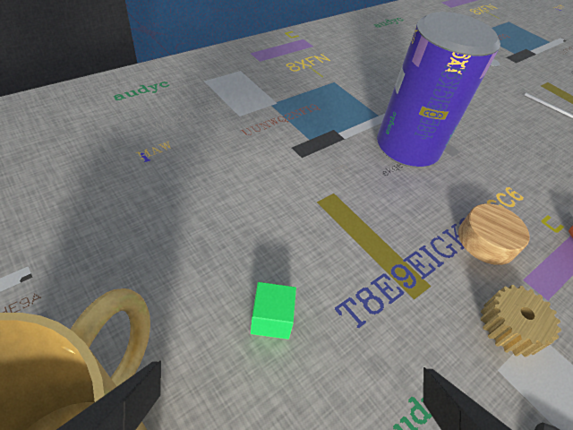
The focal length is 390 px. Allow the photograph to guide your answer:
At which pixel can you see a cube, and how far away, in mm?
[273,310], 243 mm

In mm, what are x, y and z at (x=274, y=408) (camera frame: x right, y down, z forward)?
(-7, 113, 231)

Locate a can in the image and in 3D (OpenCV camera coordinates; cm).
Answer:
[435,86], at (11.9, -10.3, 31.5)

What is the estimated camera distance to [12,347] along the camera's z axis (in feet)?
0.509

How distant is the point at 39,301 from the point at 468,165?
0.385 meters

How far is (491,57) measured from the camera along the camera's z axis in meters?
0.302

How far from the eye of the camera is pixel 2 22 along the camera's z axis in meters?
1.009

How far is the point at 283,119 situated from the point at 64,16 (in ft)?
3.321

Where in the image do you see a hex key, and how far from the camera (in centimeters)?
(549,106), 48.0 centimeters

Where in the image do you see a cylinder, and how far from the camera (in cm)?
(493, 234), 30.9 cm

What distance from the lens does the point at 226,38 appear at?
1.849 meters

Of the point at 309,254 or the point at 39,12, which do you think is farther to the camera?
the point at 39,12

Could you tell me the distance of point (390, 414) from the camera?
23.6cm

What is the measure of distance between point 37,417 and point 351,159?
306 mm

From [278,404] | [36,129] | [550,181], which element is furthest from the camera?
[550,181]

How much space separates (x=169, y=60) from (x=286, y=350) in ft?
1.194

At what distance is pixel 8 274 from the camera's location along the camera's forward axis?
0.267 meters

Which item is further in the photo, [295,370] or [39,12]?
[39,12]

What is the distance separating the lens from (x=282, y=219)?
12.75 inches

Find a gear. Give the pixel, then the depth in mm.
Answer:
(520,321), 262 mm

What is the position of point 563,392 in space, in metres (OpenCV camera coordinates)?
(0.180, 0.116, 0.256)

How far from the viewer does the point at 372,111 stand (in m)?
0.437
